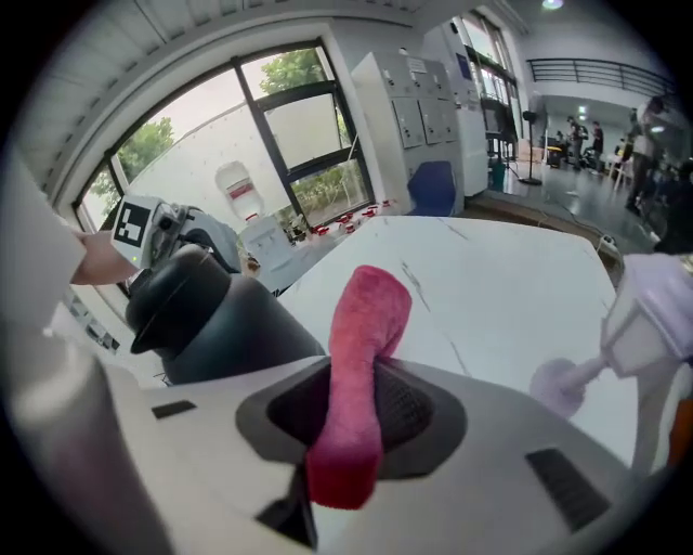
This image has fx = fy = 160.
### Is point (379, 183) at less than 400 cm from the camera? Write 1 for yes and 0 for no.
1

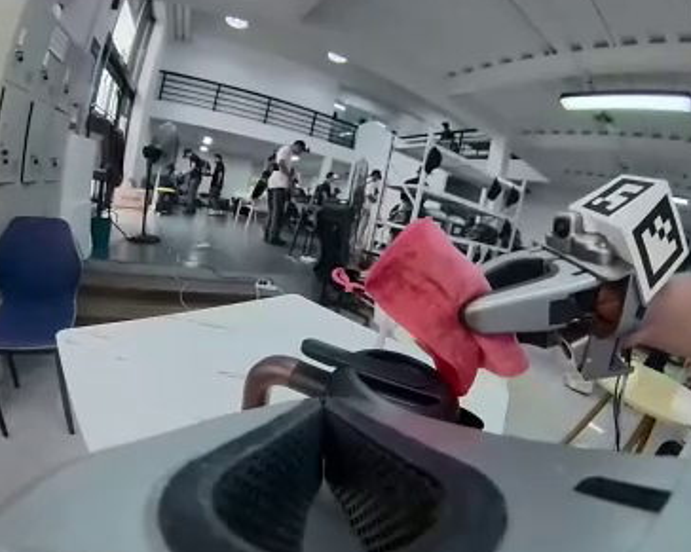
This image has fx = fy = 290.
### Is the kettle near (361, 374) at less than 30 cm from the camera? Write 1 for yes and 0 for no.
1

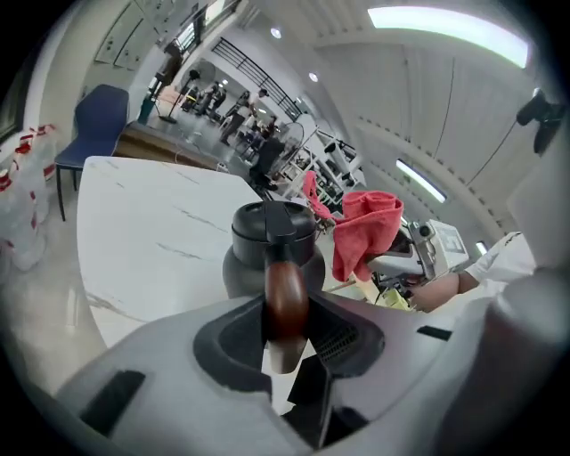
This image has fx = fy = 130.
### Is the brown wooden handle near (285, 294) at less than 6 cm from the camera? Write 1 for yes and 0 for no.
0

